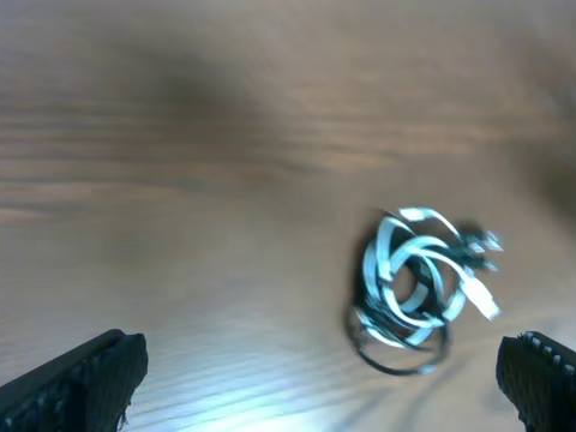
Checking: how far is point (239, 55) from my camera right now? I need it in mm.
~320 millimeters
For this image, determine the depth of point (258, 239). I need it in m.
~0.296 meters
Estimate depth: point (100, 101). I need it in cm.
~28.6 centimeters
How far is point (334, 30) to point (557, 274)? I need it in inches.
~12.6 inches
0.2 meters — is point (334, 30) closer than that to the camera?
no
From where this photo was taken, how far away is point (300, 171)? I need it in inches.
~12.4 inches
